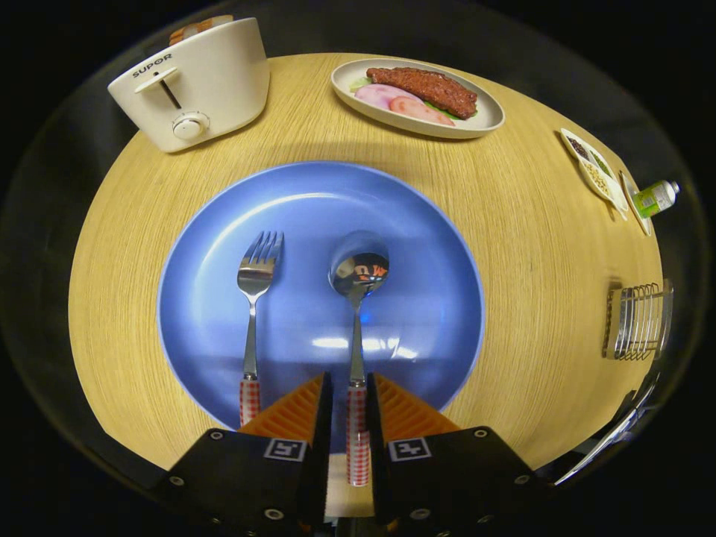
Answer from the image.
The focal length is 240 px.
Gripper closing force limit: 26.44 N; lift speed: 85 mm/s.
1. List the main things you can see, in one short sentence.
I can see a toaster, an oval dish of food, a large plate, a fork, a spoon, a small sectioned dish, a bottle, a wire rack and the gripper on a wooden table.
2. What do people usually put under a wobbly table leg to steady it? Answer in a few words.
A folded piece of paper or card
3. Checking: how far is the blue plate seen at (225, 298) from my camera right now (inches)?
5.7
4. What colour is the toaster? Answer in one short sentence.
The toaster is white.
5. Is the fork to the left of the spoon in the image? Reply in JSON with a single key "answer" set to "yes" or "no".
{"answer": "yes"}
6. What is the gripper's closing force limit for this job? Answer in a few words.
26.44 N
